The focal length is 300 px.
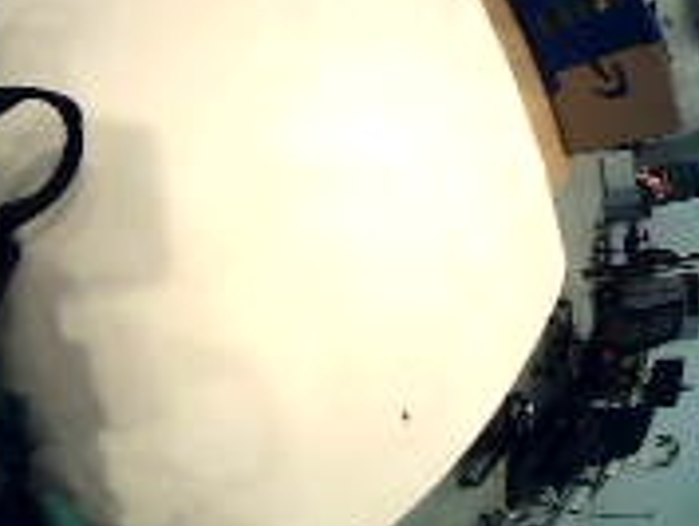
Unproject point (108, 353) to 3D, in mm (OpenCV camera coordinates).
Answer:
(-50, 24, 56)

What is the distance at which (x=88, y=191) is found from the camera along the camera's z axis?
1.90 inches

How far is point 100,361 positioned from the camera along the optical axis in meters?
0.06

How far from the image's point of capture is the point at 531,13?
0.854 ft

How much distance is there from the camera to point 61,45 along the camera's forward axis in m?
0.04

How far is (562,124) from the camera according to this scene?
0.32m

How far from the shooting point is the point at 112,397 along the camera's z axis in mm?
57

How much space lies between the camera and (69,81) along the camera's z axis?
0.131 feet

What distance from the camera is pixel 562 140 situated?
333 mm

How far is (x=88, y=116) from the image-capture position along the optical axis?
4.5 centimetres
